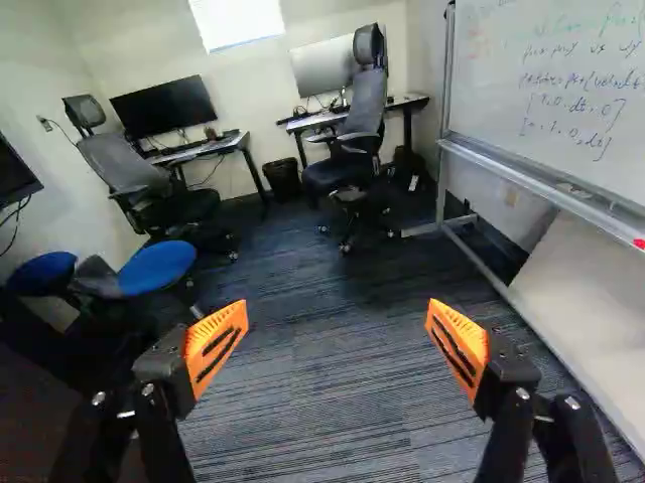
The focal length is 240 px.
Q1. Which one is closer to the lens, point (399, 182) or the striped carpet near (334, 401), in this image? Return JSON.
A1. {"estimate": "striped carpet near (334, 401)"}

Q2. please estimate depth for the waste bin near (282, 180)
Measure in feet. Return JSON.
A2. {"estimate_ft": 8.5}

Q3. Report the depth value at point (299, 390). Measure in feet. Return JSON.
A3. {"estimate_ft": 3.5}

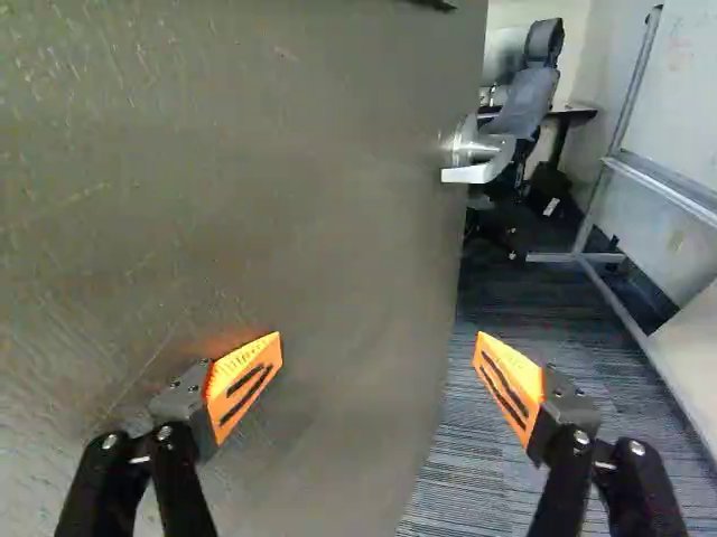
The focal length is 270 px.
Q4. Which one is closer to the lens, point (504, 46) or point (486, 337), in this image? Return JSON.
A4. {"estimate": "point (486, 337)"}

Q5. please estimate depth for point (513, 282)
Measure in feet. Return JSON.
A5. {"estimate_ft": 5.3}

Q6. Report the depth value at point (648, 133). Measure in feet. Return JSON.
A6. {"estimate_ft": 3.4}

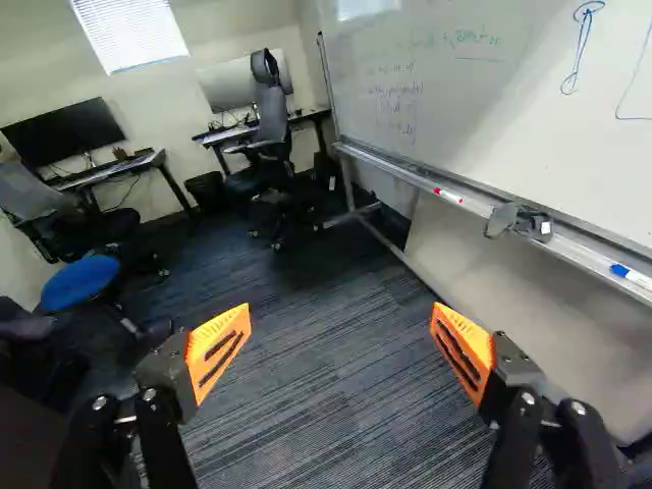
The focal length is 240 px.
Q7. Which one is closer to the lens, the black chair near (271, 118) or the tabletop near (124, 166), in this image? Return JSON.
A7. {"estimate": "black chair"}

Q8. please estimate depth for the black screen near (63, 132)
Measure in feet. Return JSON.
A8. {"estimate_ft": 6.5}

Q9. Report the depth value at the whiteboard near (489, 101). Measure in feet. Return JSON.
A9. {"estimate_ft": 2.0}

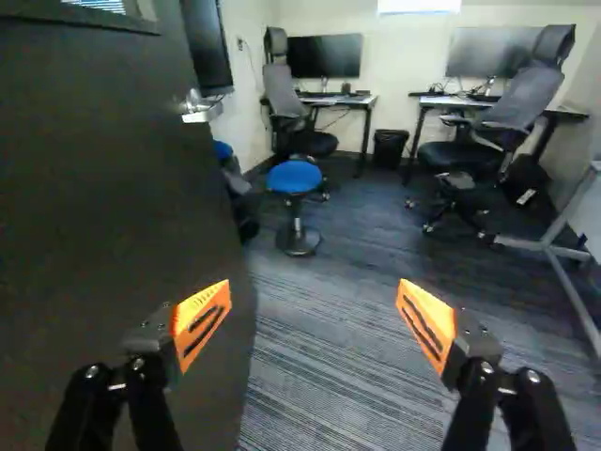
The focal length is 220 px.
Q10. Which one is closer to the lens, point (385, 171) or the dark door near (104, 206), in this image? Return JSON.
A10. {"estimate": "dark door near (104, 206)"}

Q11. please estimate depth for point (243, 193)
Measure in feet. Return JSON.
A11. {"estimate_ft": 7.4}

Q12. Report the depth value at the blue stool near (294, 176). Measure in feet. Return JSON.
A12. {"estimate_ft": 4.2}

